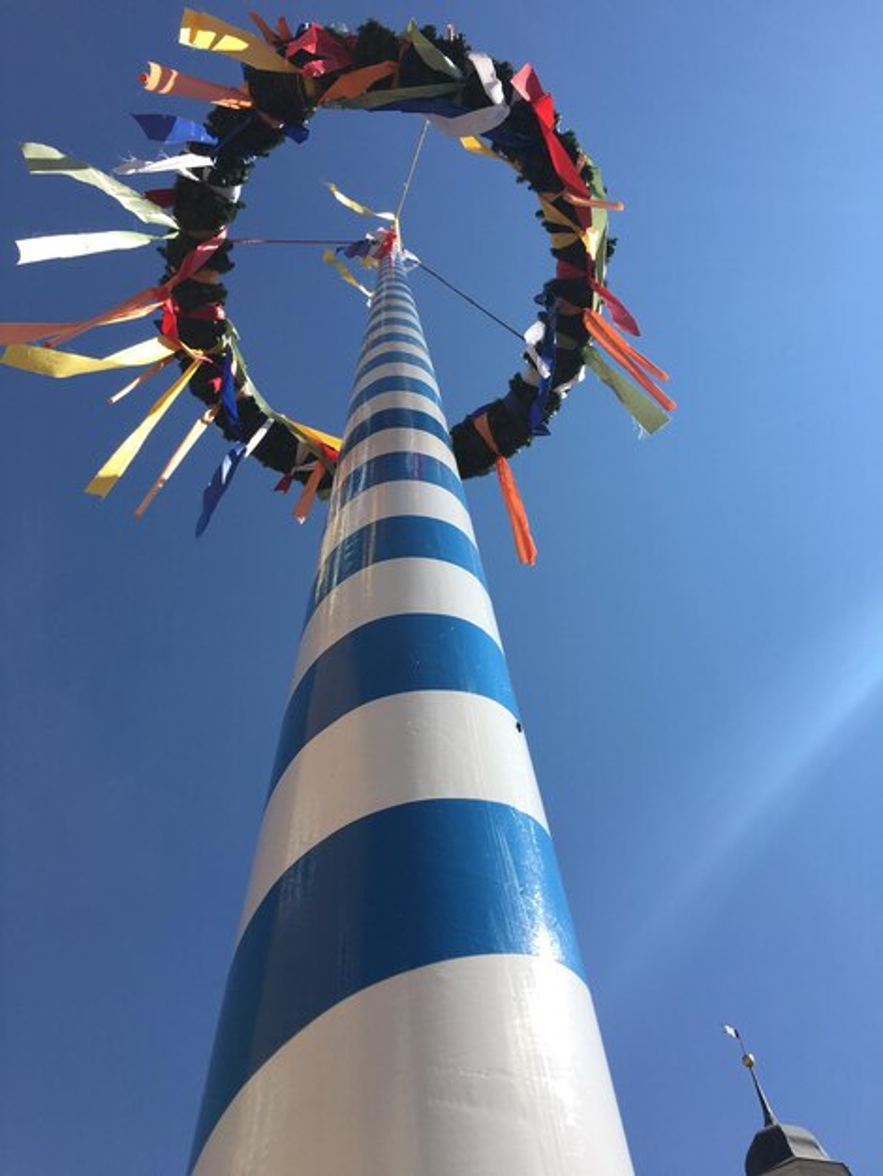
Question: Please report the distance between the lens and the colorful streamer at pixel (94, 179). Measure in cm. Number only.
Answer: 484.7

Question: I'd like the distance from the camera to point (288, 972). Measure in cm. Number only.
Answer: 265.9

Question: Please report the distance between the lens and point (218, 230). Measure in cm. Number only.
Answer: 562.2

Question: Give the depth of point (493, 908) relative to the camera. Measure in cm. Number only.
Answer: 269.8

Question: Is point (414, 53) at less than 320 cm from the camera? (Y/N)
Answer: N.

